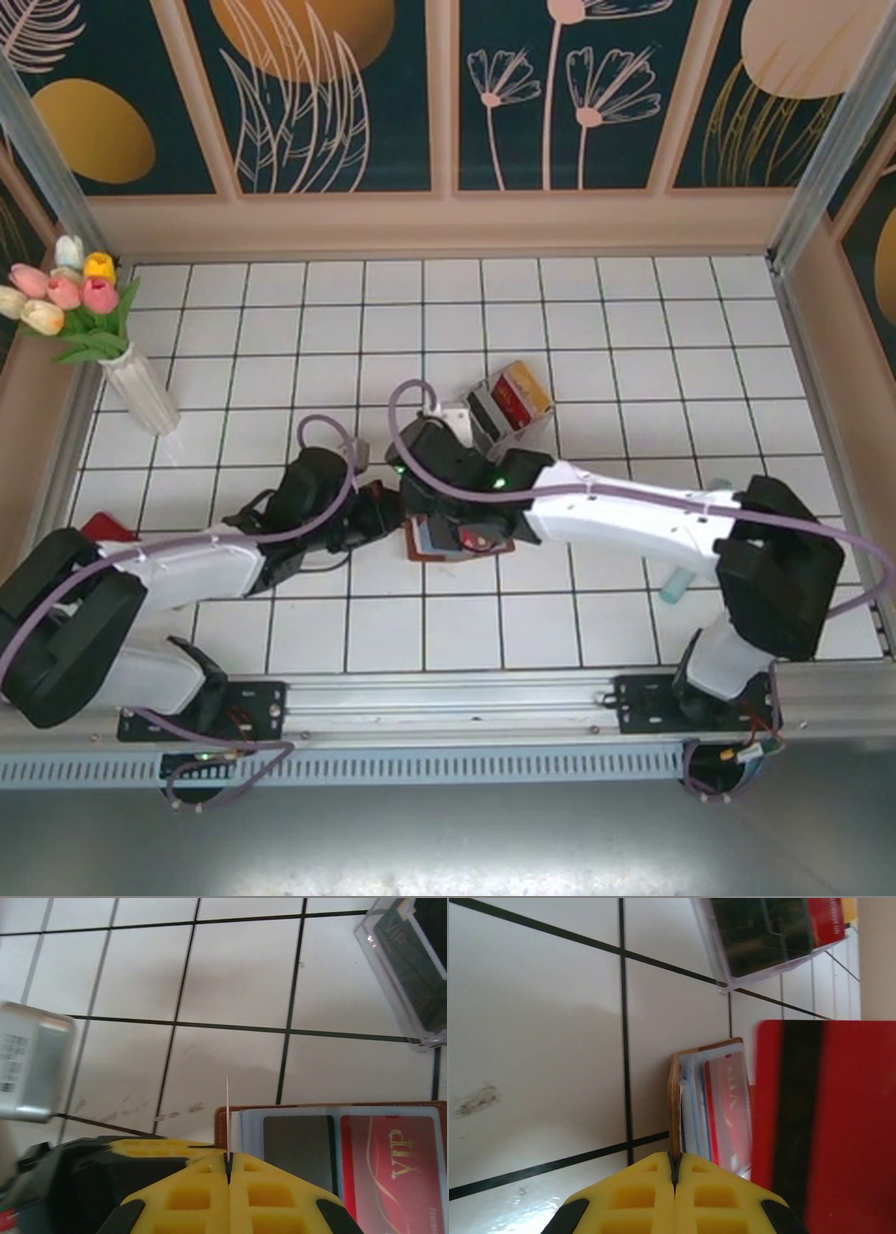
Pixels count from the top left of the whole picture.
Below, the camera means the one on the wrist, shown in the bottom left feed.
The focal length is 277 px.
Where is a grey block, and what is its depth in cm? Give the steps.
Location: (33, 1066)
Edges: (38, 1009), (38, 1122)
Span in pixels = 1122 - 1009 = 113 px
Physical span: about 4.3 cm
Depth = focal length * physical span / span in pixels = 277 * 4.3 / 113 = 10.5 cm
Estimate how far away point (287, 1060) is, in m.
0.212
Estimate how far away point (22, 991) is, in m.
0.319
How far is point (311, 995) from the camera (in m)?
0.215
